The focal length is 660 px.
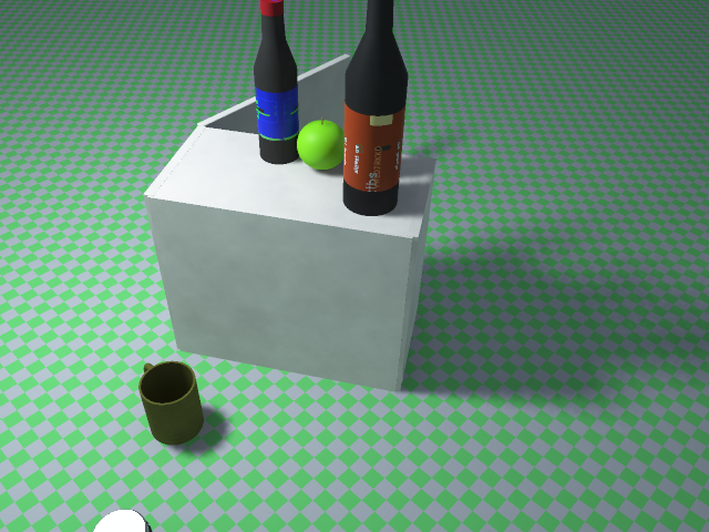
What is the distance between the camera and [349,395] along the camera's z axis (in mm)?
1064

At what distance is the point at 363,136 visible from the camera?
0.82m

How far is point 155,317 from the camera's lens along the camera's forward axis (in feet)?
3.87

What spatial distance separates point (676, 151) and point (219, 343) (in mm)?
1245

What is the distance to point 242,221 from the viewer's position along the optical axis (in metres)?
0.90

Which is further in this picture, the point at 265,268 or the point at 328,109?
the point at 328,109

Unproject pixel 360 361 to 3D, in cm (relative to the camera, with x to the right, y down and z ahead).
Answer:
(1.0, 15.0, 104.1)

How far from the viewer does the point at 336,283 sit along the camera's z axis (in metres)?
0.94

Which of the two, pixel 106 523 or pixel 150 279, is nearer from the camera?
pixel 106 523

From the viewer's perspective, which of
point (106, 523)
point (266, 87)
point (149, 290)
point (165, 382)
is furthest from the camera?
point (149, 290)

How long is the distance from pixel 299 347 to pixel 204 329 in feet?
0.52

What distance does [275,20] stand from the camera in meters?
0.86

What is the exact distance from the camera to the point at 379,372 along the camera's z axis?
41.29 inches

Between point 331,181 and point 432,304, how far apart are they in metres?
0.38

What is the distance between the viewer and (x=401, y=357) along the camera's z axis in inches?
40.13

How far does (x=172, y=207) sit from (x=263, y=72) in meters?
0.22

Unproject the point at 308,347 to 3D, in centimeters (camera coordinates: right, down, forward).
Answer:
(-7.2, 12.8, 104.6)

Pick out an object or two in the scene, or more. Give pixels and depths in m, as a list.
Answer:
- bottle (276, 89): 0.904 m
- mug (175, 415): 0.941 m
